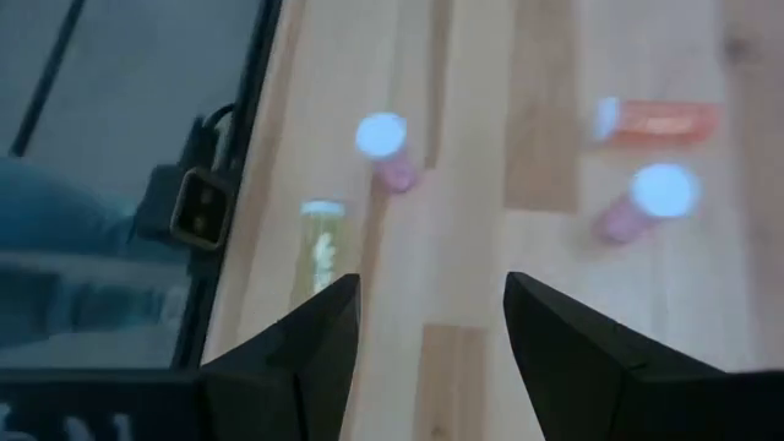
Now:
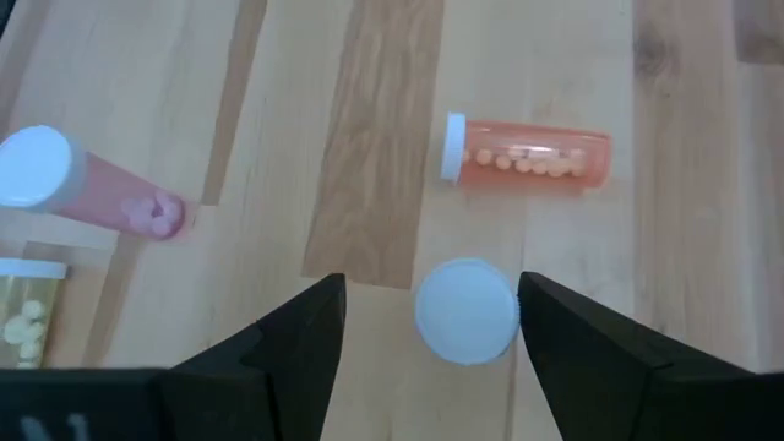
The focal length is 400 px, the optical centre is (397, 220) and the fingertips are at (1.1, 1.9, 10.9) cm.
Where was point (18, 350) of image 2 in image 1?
[320, 264]
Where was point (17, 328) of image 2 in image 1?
[321, 249]
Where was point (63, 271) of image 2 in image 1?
[344, 212]
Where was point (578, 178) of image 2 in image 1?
[688, 136]
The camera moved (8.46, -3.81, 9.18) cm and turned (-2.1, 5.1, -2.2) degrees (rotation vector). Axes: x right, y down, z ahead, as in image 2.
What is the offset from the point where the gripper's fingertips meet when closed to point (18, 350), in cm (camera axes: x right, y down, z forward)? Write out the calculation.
Match in image 1: (320, 264)
Lens distortion: small
Without the rotation = (320, 264) rotated by (2.1, -5.1, 2.2) degrees = (281, 246)
Parallax in x = 281 - 18 = 263 px
Pixels from centre = 281 - 397 = -116 px
Depth = (focal length * move right - pixels from centre * move ahead) / parallax = (400 * 8.46 - (-116) * 9.18) / 263 = (3384 - (-1064.88)) / 263 = 4448.88 / 263 = 16.9 cm
Right of the camera: about -16.2 cm
Down from the camera: about 5.6 cm
Offset = (right, down, depth) - fingertips = (-16.2, 5.6, 16.9) - (1.1, 1.9, 10.9) = (-17.3, 3.7, 6.0) cm
Would the fingertips close on that exact spot? no
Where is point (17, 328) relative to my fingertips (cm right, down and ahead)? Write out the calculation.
Match in image 1: (321, 249)
Lens distortion: small
Without the rotation = (321, 249) rotated by (2.1, -5.1, 2.2) degrees = (283, 231)
Parallax in x = 283 - 17 = 266 px
Pixels from centre = 283 - 397 = -114 px
Depth = (focal length * move right - pixels from centre * move ahead) / parallax = (400 * 8.46 - (-114) * 9.18) / 266 = (3384 - (-1046.52)) / 266 = 4430.52 / 266 = 16.7 cm
Right of the camera: about -16.1 cm
Down from the camera: about 4.6 cm
Offset = (right, down, depth) - fingertips = (-16.1, 4.6, 16.7) - (1.1, 1.9, 10.9) = (-17.2, 2.7, 5.8) cm
Would the fingertips close on that exact spot? no
